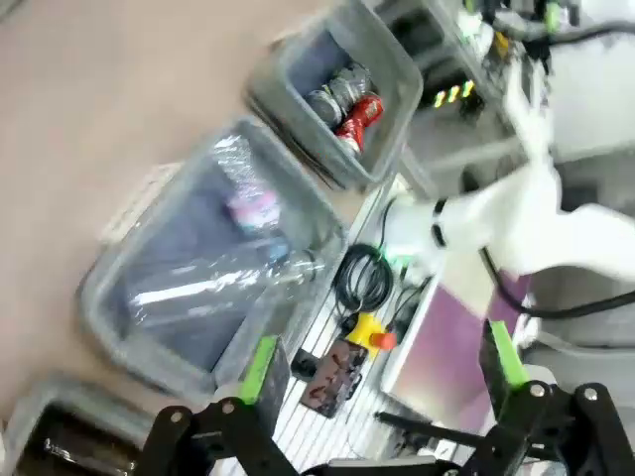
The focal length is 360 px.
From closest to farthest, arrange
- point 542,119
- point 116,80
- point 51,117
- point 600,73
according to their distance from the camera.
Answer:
point 51,117 < point 116,80 < point 542,119 < point 600,73

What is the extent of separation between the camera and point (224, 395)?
104mm

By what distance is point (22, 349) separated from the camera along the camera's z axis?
27.6 centimetres

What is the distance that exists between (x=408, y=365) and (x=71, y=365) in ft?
2.294

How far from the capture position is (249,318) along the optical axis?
456 mm

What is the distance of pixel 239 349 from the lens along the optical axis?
0.436 metres

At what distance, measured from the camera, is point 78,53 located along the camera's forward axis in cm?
32.5

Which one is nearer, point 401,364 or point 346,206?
point 346,206

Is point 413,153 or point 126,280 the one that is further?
point 413,153

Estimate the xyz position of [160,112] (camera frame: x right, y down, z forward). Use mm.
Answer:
(-195, -163, 398)

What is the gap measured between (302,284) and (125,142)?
0.284 metres

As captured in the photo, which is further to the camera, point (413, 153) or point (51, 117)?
point (413, 153)

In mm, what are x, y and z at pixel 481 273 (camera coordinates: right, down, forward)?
(476, 86, 968)

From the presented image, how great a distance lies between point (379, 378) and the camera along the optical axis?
0.798 meters

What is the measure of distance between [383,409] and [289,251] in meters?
0.531

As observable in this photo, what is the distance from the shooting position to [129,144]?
14.68 inches

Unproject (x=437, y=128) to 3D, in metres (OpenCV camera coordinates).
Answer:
(0.803, -0.773, 2.245)

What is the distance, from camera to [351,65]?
597 mm

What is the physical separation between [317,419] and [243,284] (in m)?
0.404

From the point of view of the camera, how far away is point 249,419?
9.3cm

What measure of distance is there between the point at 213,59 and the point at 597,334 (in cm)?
167.8

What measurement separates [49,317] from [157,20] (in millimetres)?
399

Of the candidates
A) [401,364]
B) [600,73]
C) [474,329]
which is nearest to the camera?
[401,364]
